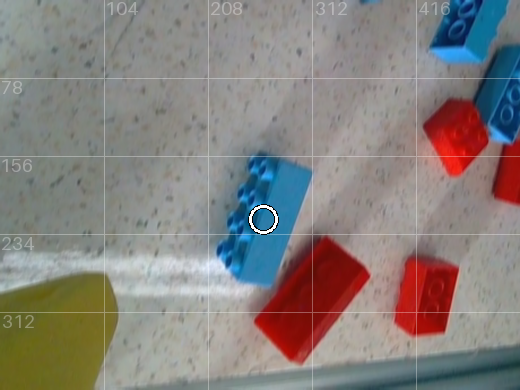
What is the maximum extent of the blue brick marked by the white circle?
0.063 meters

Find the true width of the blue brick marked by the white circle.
0.033 meters

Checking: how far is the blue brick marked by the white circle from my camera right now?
0.217 meters

